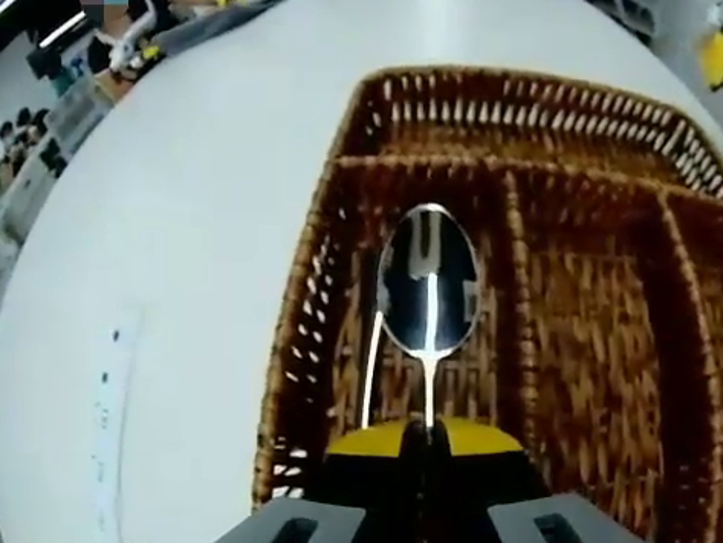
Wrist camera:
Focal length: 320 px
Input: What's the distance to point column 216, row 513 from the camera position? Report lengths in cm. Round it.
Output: 12 centimeters
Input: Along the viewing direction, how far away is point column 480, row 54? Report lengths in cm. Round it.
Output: 28 centimeters
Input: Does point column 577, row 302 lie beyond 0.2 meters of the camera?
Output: No
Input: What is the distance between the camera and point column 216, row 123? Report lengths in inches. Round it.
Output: 12 inches
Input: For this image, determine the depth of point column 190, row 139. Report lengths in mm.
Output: 296 millimeters
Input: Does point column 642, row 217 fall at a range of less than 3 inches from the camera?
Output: No
